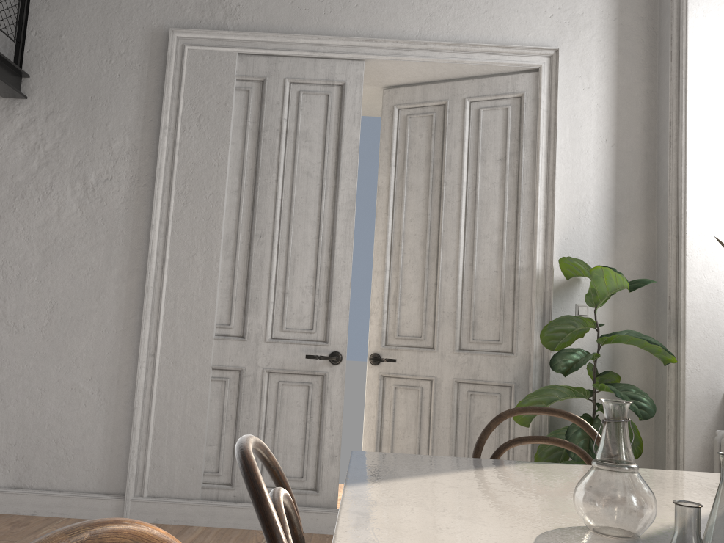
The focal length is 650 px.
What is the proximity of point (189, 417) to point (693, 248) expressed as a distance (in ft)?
9.70

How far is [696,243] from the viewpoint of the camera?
3470mm

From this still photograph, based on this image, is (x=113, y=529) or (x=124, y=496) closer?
(x=113, y=529)

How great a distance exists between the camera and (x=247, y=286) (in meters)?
3.89

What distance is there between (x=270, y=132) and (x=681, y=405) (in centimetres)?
278

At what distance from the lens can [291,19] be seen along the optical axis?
404 centimetres

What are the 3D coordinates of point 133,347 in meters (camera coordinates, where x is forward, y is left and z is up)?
(3.83, 1.34, -0.45)

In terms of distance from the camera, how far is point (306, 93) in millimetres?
4027

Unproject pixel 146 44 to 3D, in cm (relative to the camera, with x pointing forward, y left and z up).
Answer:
(404, 133, 140)

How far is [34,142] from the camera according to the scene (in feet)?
13.1

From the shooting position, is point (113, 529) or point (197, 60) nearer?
point (113, 529)

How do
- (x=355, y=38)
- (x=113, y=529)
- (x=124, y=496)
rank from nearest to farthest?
(x=113, y=529), (x=124, y=496), (x=355, y=38)

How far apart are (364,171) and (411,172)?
3999 centimetres

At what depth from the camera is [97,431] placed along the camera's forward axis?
377 cm

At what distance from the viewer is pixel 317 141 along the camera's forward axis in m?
3.99

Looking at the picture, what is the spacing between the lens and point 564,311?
3806 mm

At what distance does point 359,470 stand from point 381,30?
3191 mm

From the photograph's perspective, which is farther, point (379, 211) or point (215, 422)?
point (379, 211)

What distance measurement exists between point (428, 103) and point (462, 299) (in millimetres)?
1313

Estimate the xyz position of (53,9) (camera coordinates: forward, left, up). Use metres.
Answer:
(4.08, 1.92, 1.63)

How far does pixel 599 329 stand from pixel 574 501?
9.47ft

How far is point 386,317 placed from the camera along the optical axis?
166 inches

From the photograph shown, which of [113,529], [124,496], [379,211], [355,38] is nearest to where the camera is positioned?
[113,529]
